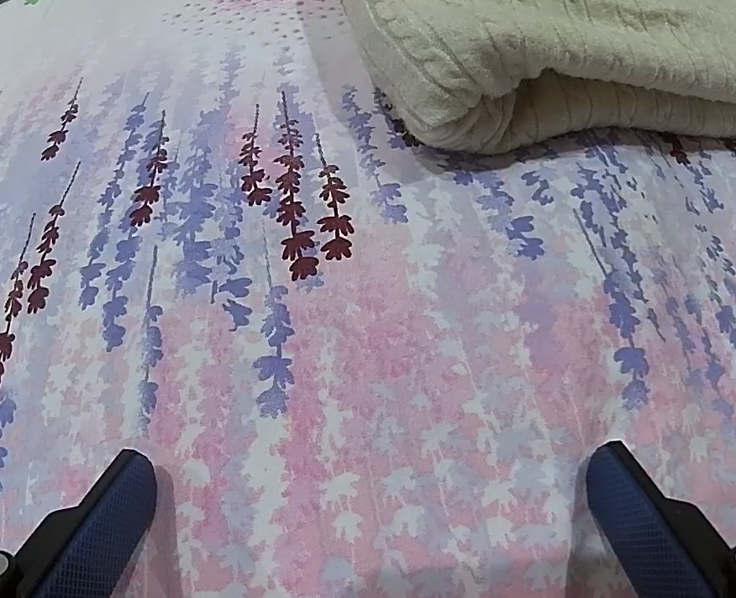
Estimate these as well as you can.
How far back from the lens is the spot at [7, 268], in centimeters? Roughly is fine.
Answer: 15 cm
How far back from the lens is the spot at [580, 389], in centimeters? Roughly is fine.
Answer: 12 cm
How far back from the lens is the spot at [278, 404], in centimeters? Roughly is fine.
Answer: 12 cm
